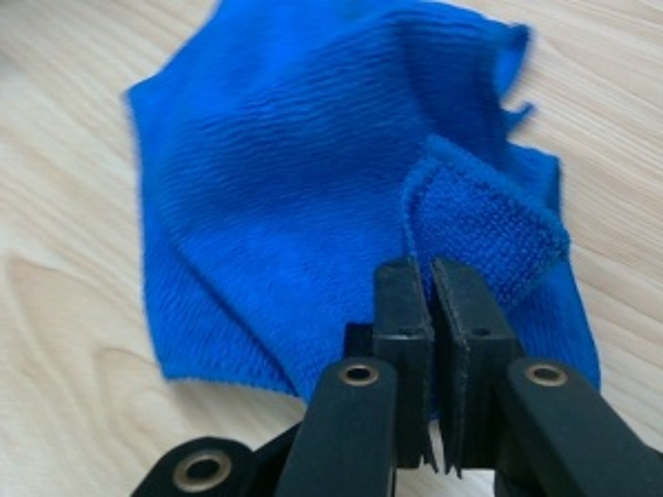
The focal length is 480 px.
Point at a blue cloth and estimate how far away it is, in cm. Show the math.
Pixel: (331, 160)
Endpoints: (142, 206), (558, 184)
Size in the image = √((558 - 142)² + (206 - 184)²) = 417 px
Physical size ≈ 15.3 cm
Depth = focal length · physical size / size in the image = 480 · 15.3 / 417 = 17.6 cm
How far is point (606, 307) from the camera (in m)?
0.15
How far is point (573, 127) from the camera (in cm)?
19.8
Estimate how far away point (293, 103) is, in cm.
15.6
